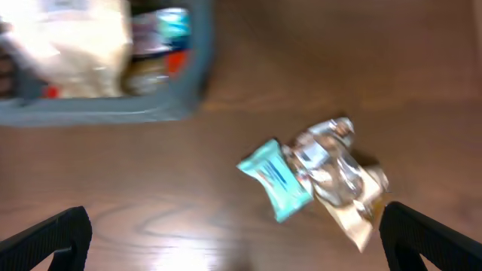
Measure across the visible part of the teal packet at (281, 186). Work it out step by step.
True size: about 13.2 cm
Edges: (255, 151), (298, 209)
Size in pixels = sqrt((298 - 255)^2 + (209 - 151)^2) = 72 px
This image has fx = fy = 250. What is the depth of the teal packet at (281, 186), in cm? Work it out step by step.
Depth = focal length * true size / size in pixels = 250 * 13.2 / 72 = 45.8 cm
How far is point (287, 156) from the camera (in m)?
0.47
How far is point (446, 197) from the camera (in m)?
0.47
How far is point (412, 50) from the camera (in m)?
0.51
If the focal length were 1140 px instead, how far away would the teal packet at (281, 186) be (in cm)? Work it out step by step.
Depth = focal length * true size / size in pixels = 1140 * 13.2 / 72 = 209.0 cm
